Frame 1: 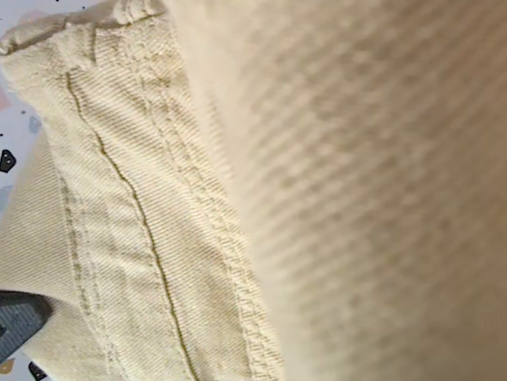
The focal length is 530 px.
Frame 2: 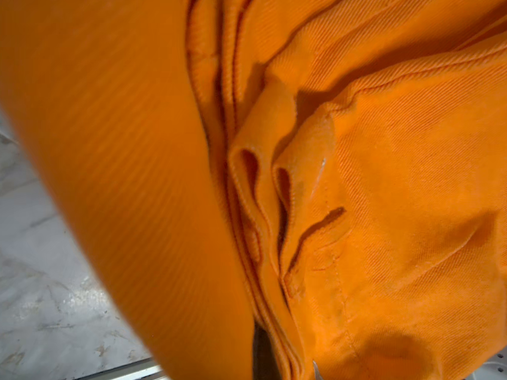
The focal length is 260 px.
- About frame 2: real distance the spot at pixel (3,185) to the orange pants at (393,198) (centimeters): 31.8
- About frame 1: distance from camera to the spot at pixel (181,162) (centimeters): 23.5
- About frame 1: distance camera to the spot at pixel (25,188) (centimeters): 28.5
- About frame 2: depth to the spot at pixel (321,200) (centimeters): 11.4
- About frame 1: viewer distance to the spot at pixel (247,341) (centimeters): 27.1
